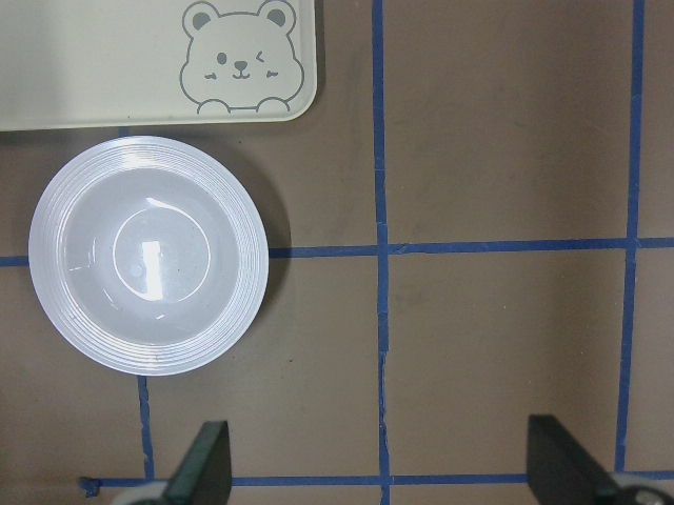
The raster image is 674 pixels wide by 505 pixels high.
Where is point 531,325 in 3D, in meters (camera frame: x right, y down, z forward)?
(0.185, 0.075, 0.479)

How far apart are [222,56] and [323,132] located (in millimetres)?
116

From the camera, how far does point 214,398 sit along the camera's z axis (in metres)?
0.496

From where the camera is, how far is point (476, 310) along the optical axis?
478mm

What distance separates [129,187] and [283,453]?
306 millimetres

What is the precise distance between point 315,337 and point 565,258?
0.255 meters

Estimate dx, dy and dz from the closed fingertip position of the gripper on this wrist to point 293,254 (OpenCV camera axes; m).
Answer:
(-0.060, -0.055, 0.316)

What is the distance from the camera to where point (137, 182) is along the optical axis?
1.471ft

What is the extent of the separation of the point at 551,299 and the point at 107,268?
433 millimetres

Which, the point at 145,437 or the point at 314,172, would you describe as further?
the point at 145,437

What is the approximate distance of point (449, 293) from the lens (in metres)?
0.476

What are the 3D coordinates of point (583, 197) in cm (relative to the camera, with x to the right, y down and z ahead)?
(22.8, -4.9, 46.2)

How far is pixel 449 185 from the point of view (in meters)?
0.464

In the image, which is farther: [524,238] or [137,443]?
[137,443]

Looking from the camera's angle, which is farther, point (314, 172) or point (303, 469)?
point (303, 469)

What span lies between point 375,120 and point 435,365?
0.247 metres

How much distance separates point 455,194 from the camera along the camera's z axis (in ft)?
1.524

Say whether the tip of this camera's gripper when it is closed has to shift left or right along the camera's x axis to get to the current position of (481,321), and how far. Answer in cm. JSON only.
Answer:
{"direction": "right", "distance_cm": 12.5}

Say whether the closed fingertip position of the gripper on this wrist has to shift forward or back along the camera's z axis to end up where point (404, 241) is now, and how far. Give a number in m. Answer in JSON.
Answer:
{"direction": "forward", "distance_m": 0.312}

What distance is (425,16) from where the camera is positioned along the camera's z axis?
0.445 metres

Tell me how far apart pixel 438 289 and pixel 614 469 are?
263 millimetres

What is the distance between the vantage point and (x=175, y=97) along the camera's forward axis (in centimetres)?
45.7

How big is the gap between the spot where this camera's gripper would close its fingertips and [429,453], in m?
0.378

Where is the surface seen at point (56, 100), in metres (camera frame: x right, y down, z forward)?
(-0.272, -0.141, 0.460)

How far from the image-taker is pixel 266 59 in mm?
451
